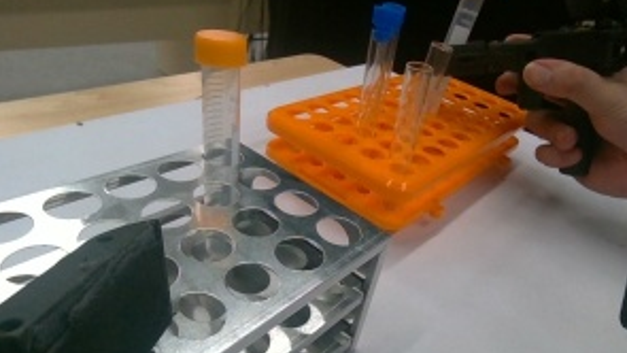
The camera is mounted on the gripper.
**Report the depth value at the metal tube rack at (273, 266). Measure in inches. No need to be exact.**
6 inches

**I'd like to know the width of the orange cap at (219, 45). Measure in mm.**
20 millimeters

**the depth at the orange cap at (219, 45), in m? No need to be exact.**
0.18 meters

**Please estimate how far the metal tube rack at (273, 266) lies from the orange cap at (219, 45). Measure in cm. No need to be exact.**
9 centimeters

